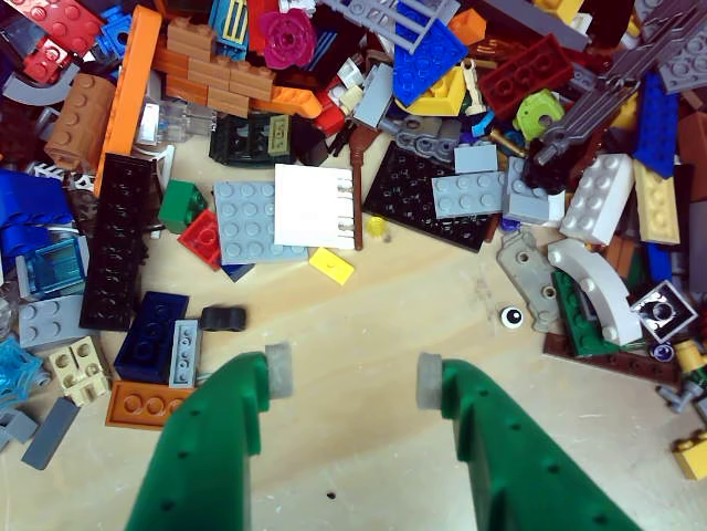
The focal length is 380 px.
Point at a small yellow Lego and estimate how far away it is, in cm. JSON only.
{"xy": [331, 266], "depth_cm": 19.4}
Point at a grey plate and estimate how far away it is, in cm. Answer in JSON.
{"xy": [249, 219], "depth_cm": 19.0}
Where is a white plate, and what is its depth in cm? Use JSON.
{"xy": [313, 208], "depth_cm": 19.2}
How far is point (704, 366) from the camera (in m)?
0.182
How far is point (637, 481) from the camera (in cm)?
18.5
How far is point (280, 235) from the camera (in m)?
0.189
